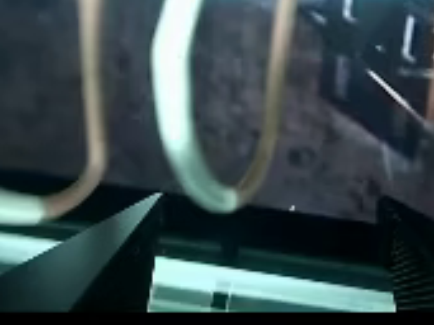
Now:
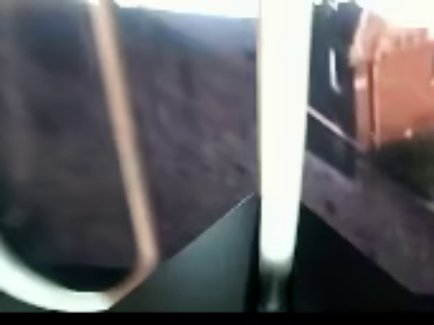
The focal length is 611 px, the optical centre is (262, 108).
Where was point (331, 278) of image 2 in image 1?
on the gripper
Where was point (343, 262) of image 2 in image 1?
on the gripper
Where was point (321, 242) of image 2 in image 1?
on the gripper
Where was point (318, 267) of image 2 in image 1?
on the gripper
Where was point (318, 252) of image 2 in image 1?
on the gripper
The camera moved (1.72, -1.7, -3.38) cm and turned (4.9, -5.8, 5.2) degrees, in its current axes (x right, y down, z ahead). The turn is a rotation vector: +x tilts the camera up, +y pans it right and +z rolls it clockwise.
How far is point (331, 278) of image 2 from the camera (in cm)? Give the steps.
Match in image 1: it moves with the camera, so can't triangulate
Depth ≈ 11.3 cm
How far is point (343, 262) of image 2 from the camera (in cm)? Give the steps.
Match in image 1: it moves with the camera, so can't triangulate
Depth ≈ 11.8 cm
